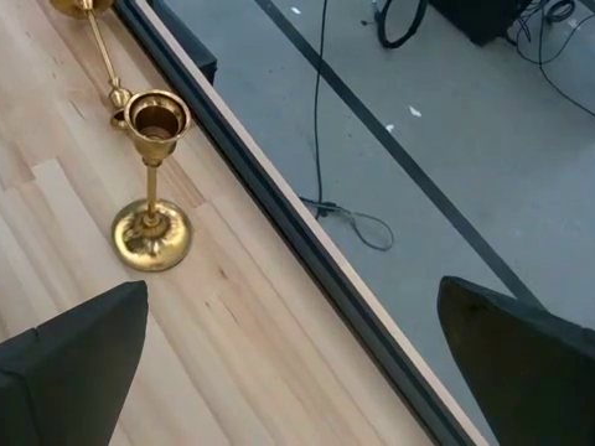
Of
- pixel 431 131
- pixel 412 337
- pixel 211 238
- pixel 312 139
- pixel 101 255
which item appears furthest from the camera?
pixel 431 131

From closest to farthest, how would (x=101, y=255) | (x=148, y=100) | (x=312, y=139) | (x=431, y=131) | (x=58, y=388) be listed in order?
(x=58, y=388) < (x=148, y=100) < (x=101, y=255) < (x=312, y=139) < (x=431, y=131)

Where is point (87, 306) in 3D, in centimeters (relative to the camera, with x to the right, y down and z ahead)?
(-4.5, 1.8, 8.1)

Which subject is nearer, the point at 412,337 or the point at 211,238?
the point at 211,238

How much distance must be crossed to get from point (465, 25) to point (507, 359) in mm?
2459

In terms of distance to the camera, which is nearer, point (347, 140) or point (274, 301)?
point (274, 301)

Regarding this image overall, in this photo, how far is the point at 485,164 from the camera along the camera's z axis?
178.2cm

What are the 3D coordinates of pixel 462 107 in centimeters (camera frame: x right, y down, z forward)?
(75.1, -53.1, 190.8)

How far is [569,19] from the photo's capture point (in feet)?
8.283

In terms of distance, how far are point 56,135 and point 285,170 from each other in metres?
1.141

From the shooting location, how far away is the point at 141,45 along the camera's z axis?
0.418 metres

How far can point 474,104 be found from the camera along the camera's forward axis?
6.348ft

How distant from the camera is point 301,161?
1.506 meters

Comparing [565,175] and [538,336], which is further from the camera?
[565,175]

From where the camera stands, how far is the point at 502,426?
0.087m

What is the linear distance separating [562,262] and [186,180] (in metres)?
1.739

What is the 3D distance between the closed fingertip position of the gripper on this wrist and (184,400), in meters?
0.226

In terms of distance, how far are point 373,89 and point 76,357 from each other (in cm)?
186.5

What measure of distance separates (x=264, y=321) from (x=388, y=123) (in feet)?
5.035

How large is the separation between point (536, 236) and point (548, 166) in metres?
0.405

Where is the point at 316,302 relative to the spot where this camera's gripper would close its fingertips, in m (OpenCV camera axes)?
(0.016, 0.051, 0.242)

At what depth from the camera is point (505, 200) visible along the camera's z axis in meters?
1.723

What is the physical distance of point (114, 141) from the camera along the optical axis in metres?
0.361

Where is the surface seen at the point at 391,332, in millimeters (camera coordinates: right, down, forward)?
(77, 92, 343)

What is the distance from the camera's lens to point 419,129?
5.781 ft

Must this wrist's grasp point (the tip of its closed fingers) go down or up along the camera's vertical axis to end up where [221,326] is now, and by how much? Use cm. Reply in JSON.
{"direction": "down", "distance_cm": 6.4}

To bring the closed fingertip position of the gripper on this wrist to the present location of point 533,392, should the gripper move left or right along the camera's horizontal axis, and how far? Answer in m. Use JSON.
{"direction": "right", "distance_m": 0.044}
